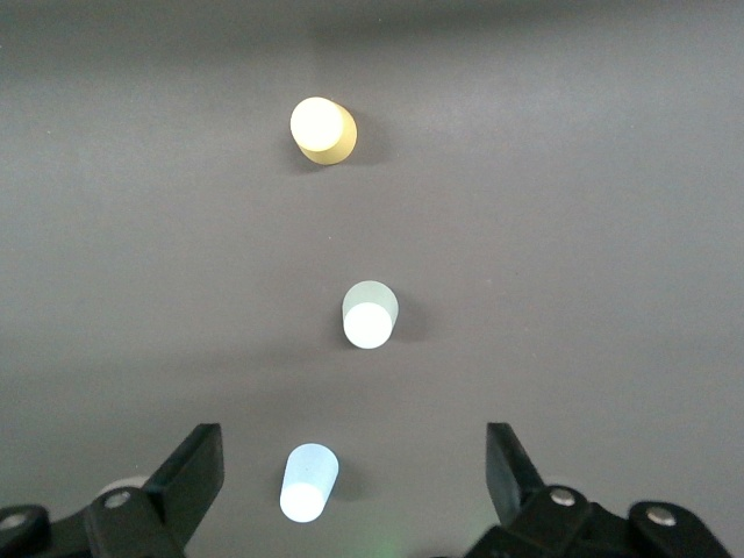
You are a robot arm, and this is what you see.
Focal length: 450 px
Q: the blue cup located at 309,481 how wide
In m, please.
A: 0.067 meters
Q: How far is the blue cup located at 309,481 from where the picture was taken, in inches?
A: 22.7 inches
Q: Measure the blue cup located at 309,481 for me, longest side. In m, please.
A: 0.106 meters
